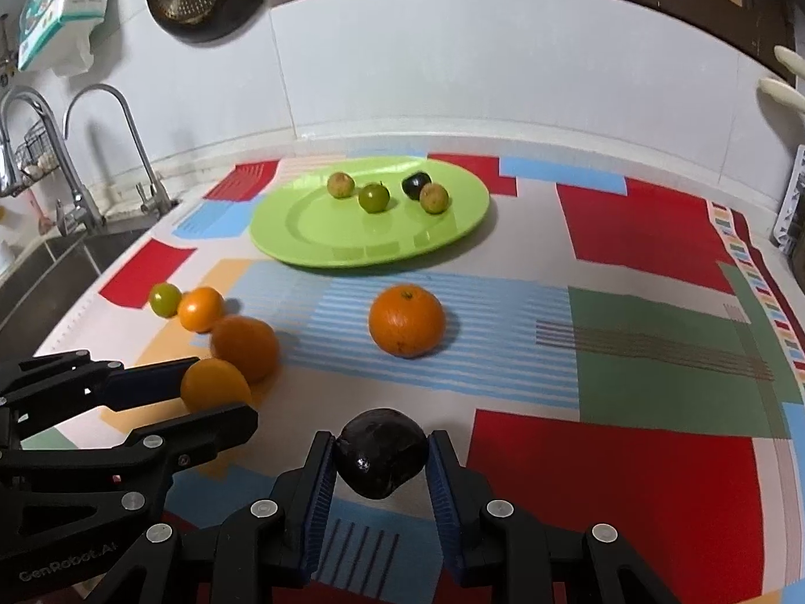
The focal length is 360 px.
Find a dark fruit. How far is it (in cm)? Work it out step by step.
Pixel: (380, 449)
Edge pixels: (343, 478), (415, 422)
Size in pixels = √((415 - 343)² + (478 - 422)²) = 91 px
Actual size ≈ 3.0 cm
Depth = focal length × actual size / size in pixels = 360 × 3.0 / 91 = 11.9 cm
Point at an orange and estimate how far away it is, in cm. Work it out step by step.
Pixel: (405, 316)
Edge pixels: (368, 321), (445, 321)
Size in pixels = 445 - 368 = 77 px
Actual size ≈ 4.1 cm
Depth = focal length × actual size / size in pixels = 360 × 4.1 / 77 = 19.2 cm
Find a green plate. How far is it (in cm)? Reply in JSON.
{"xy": [299, 224], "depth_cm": 31.8}
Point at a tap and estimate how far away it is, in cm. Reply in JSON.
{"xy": [161, 203], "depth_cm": 45.9}
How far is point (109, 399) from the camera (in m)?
0.12
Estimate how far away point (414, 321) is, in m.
0.18
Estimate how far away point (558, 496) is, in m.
0.14
